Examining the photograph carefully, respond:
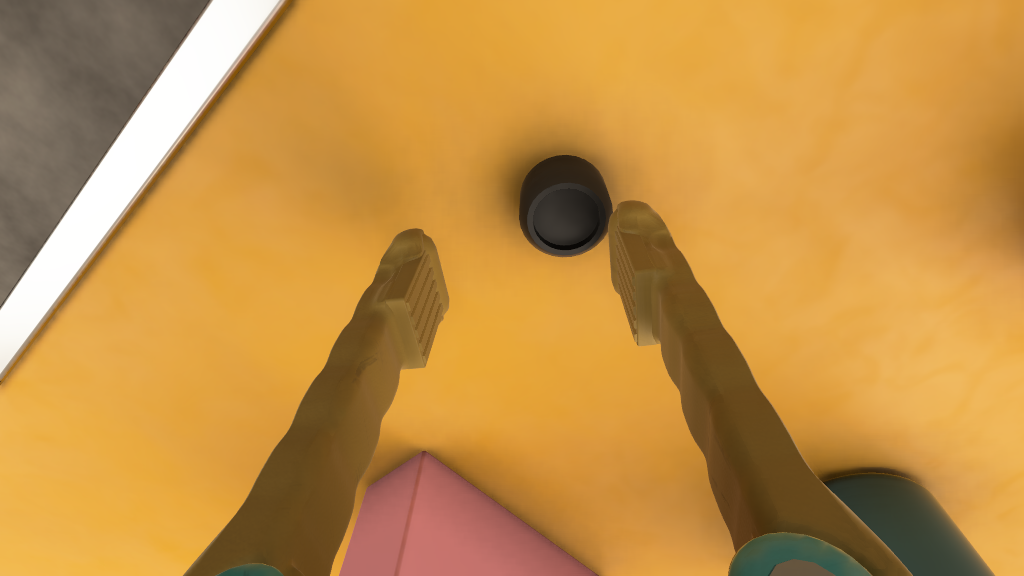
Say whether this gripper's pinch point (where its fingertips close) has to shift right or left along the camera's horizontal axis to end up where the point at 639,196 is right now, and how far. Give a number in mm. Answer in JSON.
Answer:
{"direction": "right", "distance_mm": 45}

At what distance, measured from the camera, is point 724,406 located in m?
0.094

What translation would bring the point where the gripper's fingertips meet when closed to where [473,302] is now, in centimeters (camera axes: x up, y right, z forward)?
(-1.5, -2.2, 5.3)

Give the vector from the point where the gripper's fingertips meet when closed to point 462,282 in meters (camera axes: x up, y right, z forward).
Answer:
(-0.007, -0.026, 0.048)

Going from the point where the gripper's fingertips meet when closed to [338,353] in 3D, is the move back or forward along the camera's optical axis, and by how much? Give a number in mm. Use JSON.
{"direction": "back", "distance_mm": 49}

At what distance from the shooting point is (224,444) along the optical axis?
0.930 ft

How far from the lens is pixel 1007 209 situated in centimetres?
19.9

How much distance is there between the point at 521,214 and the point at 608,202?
3.1 cm

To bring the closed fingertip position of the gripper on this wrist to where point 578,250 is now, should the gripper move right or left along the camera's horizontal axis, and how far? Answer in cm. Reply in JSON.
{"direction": "right", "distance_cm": 2.0}

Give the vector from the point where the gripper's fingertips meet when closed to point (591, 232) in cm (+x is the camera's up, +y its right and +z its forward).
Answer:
(1.1, 2.5, 1.4)

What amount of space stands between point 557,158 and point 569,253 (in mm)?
35

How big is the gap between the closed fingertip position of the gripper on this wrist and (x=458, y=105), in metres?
0.062

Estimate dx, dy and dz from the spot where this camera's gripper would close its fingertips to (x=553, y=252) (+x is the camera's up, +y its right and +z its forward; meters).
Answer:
(0.004, 0.011, 0.014)

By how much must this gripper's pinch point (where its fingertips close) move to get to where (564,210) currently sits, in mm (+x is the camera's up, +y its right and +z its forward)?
(19, 14, 10)

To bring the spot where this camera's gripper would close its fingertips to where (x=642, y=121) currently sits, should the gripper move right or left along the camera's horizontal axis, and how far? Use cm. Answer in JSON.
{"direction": "right", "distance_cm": 4.3}

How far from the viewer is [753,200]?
7.91 inches

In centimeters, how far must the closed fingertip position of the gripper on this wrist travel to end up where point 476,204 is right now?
4.2

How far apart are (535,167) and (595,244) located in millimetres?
37

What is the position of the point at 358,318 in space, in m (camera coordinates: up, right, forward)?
(-0.008, -0.042, 0.141)

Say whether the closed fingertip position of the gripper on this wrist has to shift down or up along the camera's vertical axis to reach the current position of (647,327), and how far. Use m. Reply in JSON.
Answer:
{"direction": "down", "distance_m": 0.020}
